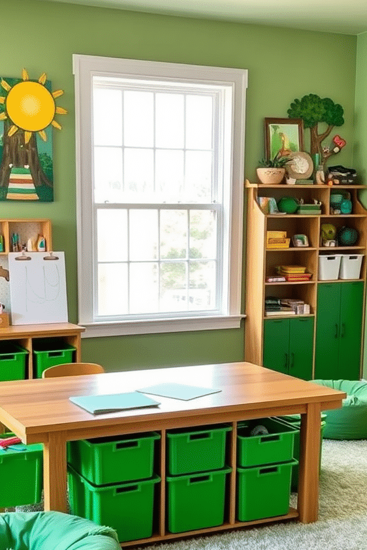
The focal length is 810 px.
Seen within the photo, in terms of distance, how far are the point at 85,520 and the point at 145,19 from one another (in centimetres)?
396

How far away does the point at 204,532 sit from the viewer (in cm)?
364

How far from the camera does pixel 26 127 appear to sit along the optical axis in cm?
558

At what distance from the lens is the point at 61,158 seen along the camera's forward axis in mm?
5710

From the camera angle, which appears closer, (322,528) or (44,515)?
(44,515)

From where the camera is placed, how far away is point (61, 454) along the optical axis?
3.28m

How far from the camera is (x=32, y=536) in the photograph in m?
3.00

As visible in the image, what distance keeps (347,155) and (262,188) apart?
0.90 metres

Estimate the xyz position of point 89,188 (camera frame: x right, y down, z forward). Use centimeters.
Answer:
(-66, -61, 580)

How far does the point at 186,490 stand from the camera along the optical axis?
11.7 feet

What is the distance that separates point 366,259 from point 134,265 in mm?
1927

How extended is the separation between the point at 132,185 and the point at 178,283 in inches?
32.5

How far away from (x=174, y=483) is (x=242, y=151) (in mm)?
3358

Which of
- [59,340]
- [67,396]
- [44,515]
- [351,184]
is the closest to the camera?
[44,515]

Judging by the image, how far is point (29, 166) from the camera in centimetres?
560

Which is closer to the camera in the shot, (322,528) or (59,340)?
(322,528)

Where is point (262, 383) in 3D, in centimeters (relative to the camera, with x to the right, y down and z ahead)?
(40, 55, 403)

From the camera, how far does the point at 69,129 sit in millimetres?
5716

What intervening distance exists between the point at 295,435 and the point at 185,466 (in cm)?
75

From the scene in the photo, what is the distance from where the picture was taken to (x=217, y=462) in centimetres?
363

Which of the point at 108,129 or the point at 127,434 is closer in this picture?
the point at 127,434

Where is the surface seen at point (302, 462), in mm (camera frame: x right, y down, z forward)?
(573, 900, 3843)

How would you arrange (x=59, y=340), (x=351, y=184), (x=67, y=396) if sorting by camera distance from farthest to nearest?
(x=351, y=184)
(x=59, y=340)
(x=67, y=396)
